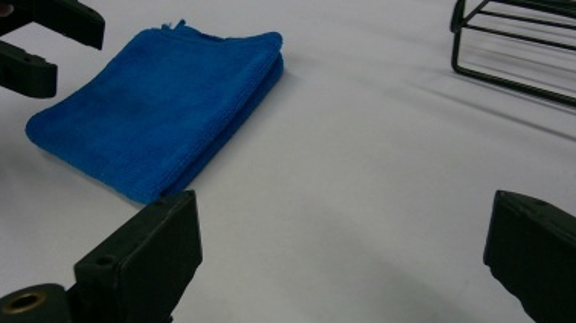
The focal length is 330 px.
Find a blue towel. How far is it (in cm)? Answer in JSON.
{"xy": [140, 128], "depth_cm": 23.2}
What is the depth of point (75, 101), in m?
0.270
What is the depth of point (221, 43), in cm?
27.3
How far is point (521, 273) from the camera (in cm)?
8.3
